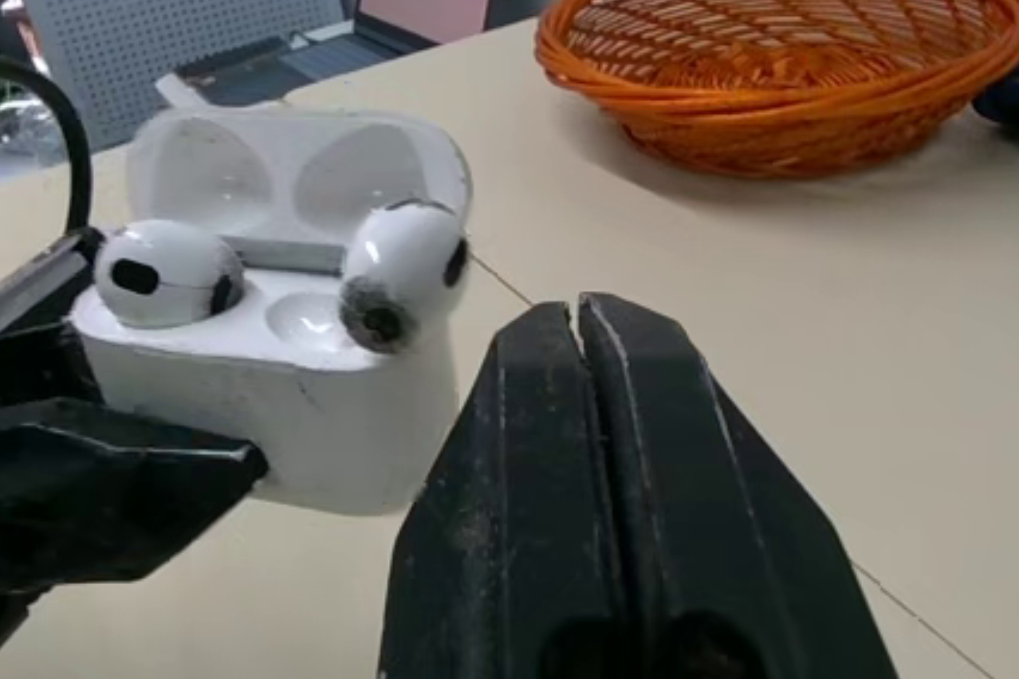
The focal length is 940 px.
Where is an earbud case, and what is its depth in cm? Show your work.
Location: (345, 419)
Edge pixels: (259, 446), (284, 105)
Apparent size = sqrt((284 - 259)^2 + (446 - 105)^2) = 342 px
True size: about 5.0 cm
Depth = focal length * true size / apparent size = 940 * 5.0 / 342 = 13.7 cm
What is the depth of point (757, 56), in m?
0.646
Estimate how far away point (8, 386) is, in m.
0.172
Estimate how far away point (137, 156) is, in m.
0.143
